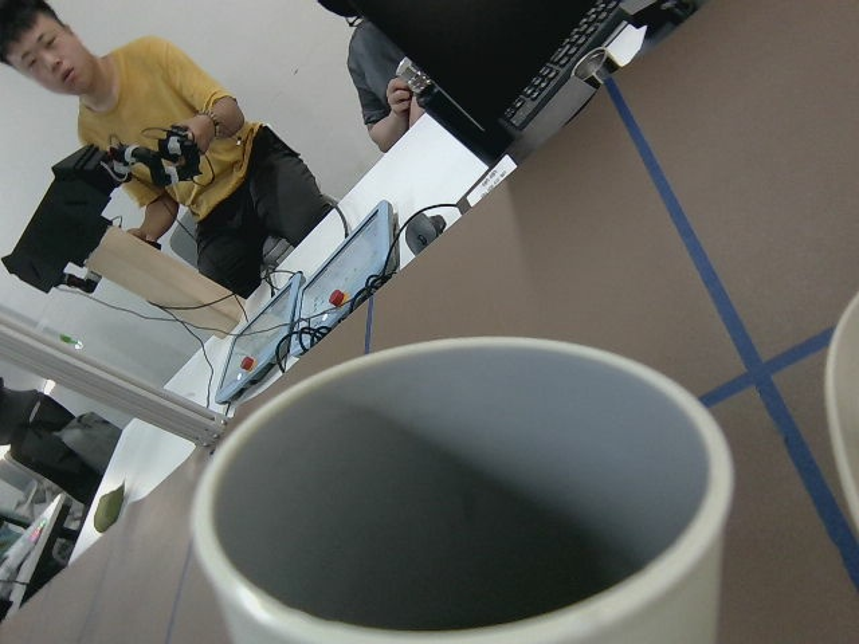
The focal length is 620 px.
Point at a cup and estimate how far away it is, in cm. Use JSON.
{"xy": [469, 358], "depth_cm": 14.1}
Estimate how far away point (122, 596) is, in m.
1.02
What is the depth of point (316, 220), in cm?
180.3
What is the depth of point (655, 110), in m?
0.57
